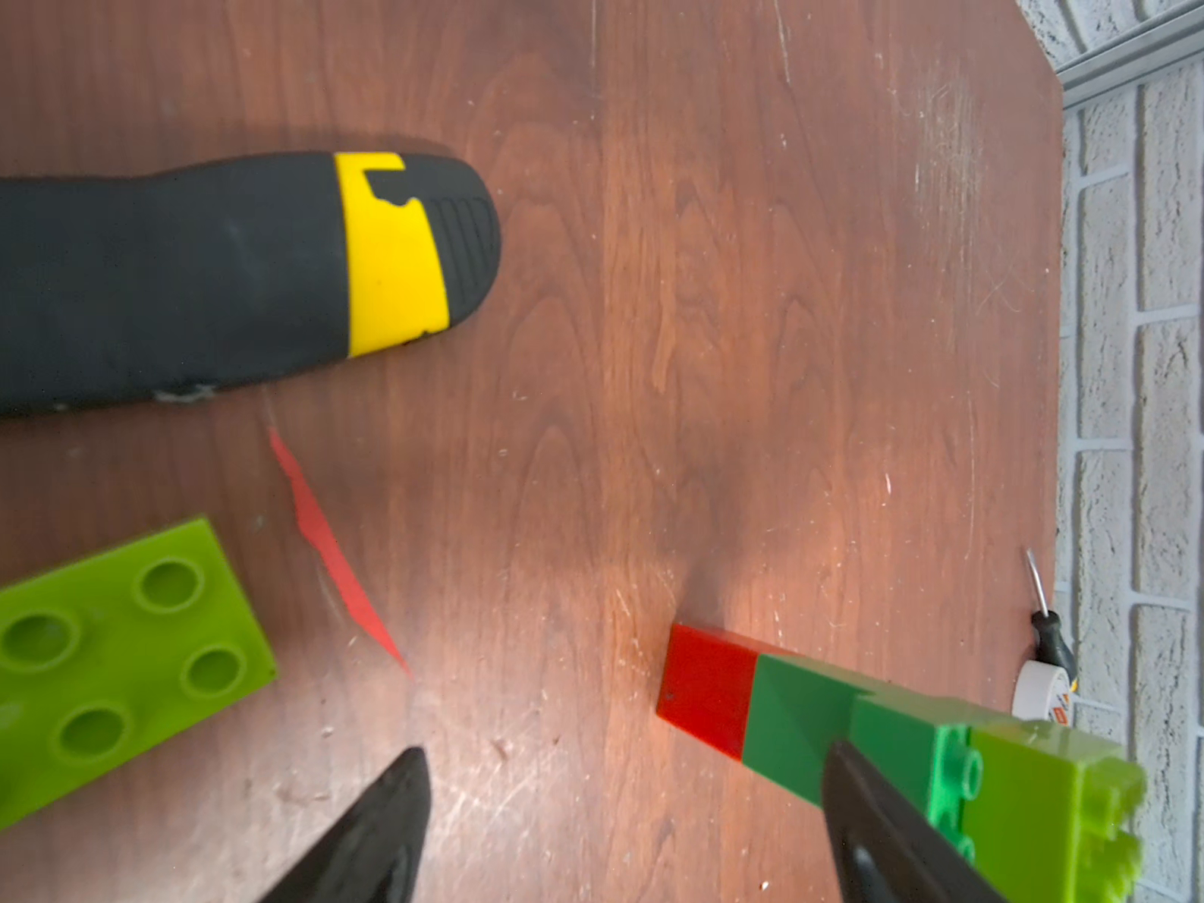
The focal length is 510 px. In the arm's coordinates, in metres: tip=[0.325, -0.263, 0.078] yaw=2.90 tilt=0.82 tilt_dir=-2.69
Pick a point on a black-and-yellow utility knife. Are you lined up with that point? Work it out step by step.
Black-and-yellow utility knife: pixel (184, 282)
Going straight down, the gripper lands at: (489, 664)
Error right in the picture ~ -0.064 m
Error up in the picture ~ 0.082 m
Picture right, in the arm's axes = (cos(yaw), sin(yaw)) = (cos(2.90), sin(2.90)) = (-0.971, 0.239)
Picture up, in the arm's axes = (-sin(yaw), cos(yaw)) = (-0.239, -0.971)
Move = error right * picture right + error up * picture up = -0.064 * (-0.971, 0.239) + 0.082 * (-0.239, -0.971) = (0.043, -0.095) m
Target = tip + move = (0.325, -0.263) + (0.043, -0.095) = (0.368, -0.358) m
Length of the move = sqrt(0.043**2 + (-0.095)**2) = 0.104 m
Lined up (within 0.02 m)? 0.104 >= 0.02, so no
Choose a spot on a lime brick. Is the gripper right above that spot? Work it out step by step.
Lime brick: pixel (68, 668)
Going straight down, the gripper lands at: (489, 664)
Error right in the picture ~ -0.078 m
Error up in the picture ~ 0.021 m
Picture right, in the arm's axes = (cos(yaw), sin(yaw)) = (cos(2.90), sin(2.90)) = (-0.971, 0.239)
Picture up, in the arm's axes = (-sin(yaw), cos(yaw)) = (-0.239, -0.971)
Move = error right * picture right + error up * picture up = -0.078 * (-0.971, 0.239) + 0.021 * (-0.239, -0.971) = (0.071, -0.039) m
Target = tip + move = (0.325, -0.263) + (0.071, -0.039) = (0.396, -0.302) m
Length of the move = sqrt(0.071**2 + (-0.039)**2) = 0.081 m
Lined up (within 0.02 m)? 0.081 >= 0.02, so no
